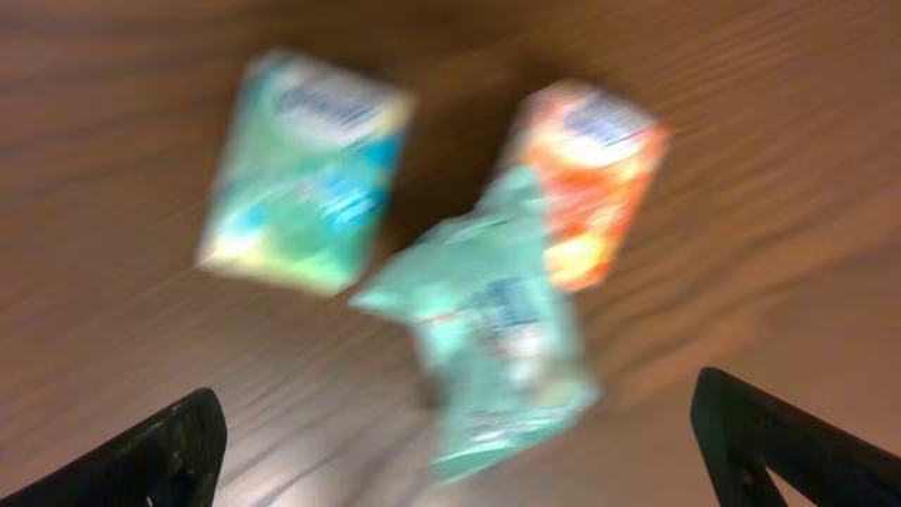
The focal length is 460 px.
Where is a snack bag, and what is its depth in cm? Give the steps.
Pixel: (320, 119)
Endpoints: (226, 154), (385, 198)
Span in pixels = √((385 - 226)² + (198 - 154)²) = 165 px
Physical span ≈ 5.5 cm
Distance from the camera = focal length × physical span / span in pixels = 460 × 5.5 / 165 = 15.3 cm
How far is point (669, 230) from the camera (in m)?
0.227
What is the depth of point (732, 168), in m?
0.231
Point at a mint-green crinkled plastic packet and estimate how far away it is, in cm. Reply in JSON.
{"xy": [465, 286], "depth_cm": 16.8}
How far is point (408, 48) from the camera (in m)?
0.188
